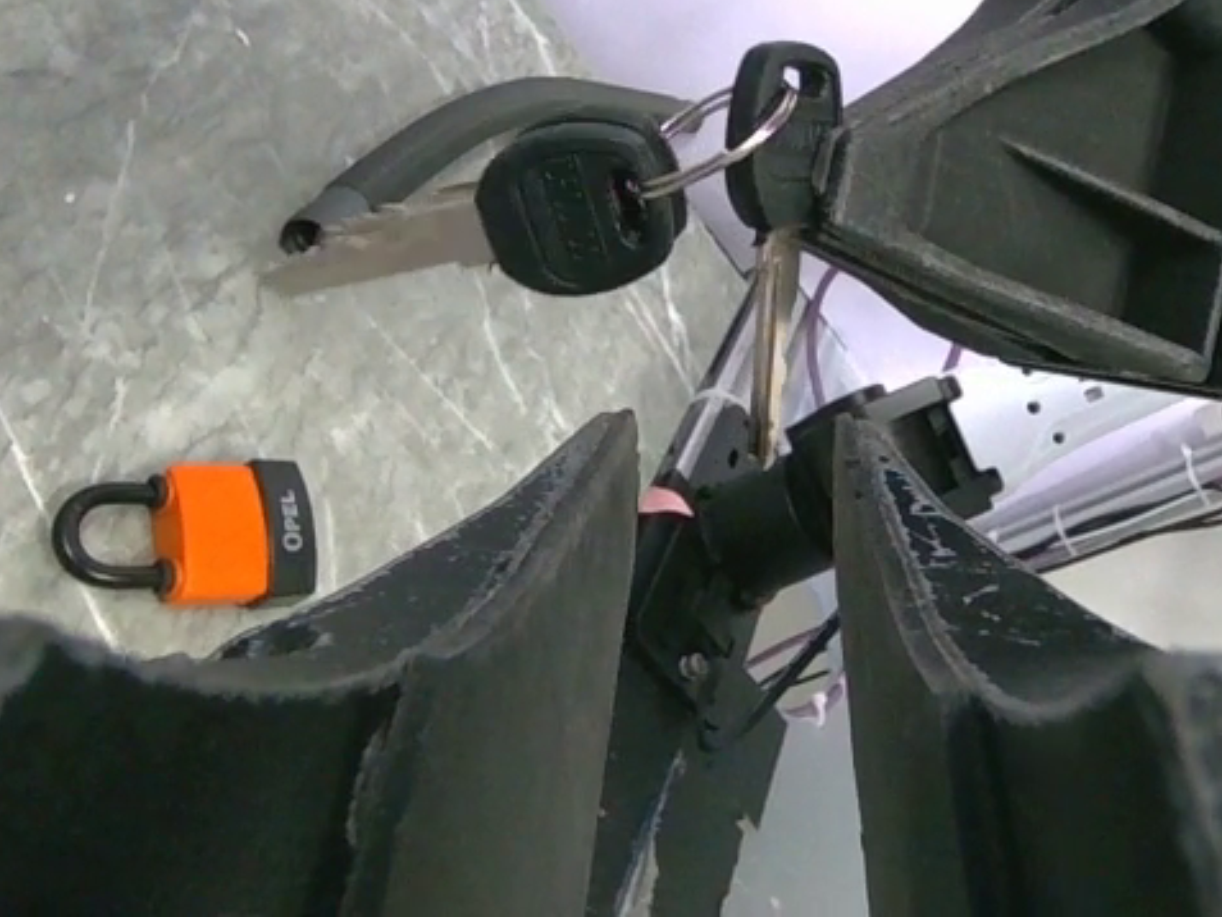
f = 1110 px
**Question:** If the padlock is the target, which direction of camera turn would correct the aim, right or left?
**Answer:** Left

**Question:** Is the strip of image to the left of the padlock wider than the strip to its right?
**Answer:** No

